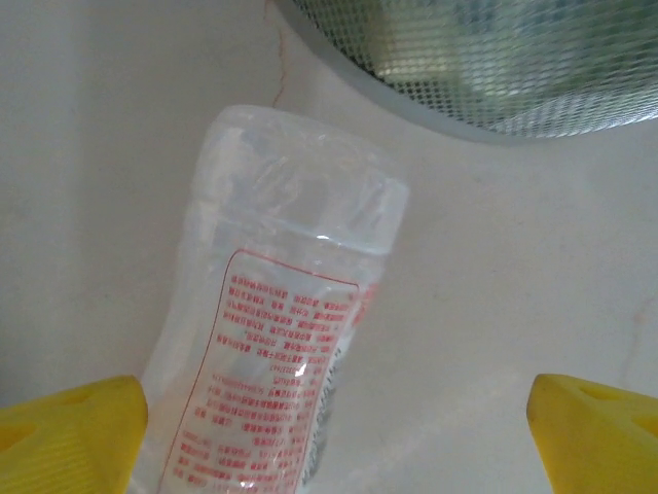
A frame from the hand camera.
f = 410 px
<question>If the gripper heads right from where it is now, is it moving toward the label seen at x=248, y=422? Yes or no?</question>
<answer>No</answer>
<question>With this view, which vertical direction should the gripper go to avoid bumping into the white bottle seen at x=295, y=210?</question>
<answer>Down</answer>
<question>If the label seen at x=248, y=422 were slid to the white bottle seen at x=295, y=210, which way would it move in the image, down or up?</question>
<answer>Up</answer>
